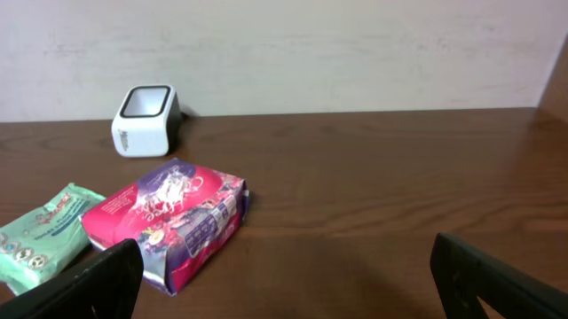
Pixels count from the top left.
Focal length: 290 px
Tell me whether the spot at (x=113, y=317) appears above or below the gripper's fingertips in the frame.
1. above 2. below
2
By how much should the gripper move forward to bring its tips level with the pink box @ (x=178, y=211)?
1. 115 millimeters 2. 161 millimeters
2
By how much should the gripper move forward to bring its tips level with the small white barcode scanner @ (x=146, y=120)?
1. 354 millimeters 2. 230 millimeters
1
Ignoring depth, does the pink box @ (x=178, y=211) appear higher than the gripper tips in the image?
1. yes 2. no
1
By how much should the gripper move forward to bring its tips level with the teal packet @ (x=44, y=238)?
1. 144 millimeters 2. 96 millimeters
1
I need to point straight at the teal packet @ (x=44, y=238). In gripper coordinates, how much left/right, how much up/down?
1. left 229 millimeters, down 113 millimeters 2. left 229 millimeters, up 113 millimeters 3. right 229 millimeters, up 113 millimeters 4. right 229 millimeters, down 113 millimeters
1
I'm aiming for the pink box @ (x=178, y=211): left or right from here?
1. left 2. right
1
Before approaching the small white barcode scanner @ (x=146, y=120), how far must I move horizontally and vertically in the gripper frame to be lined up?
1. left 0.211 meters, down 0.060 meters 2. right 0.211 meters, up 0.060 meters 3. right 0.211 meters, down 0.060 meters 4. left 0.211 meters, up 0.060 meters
1
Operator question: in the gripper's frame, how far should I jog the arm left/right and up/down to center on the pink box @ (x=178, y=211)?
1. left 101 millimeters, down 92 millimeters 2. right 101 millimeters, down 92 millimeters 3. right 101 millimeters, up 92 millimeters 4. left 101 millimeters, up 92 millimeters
1
